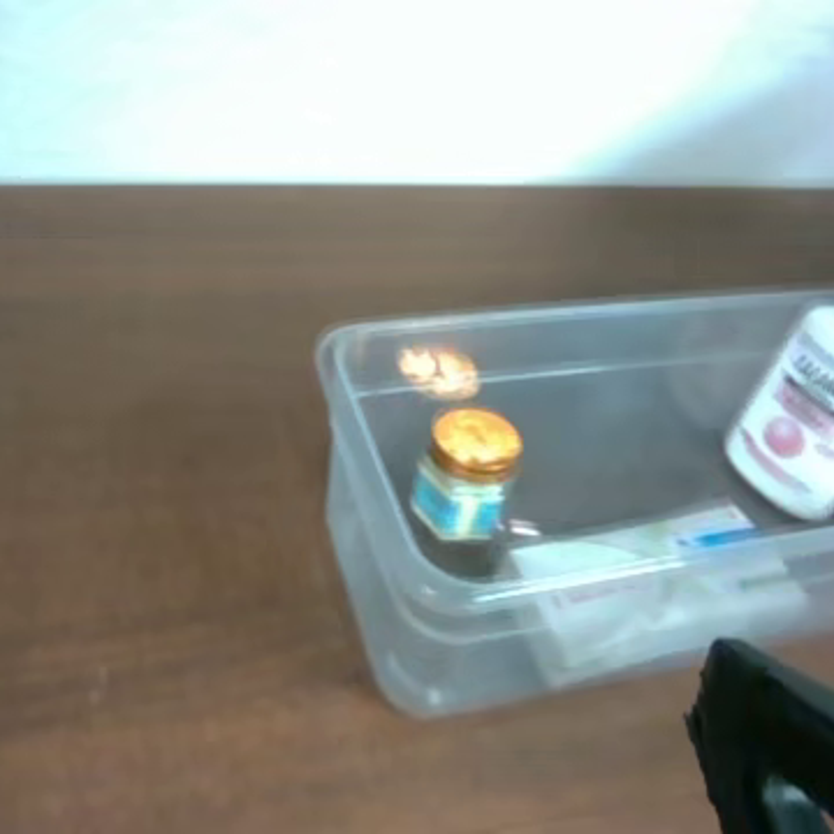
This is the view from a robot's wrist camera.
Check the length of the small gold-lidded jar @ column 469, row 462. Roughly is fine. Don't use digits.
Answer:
six centimetres
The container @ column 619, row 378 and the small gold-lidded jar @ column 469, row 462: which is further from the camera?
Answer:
the container
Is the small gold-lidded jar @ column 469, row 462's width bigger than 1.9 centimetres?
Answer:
yes
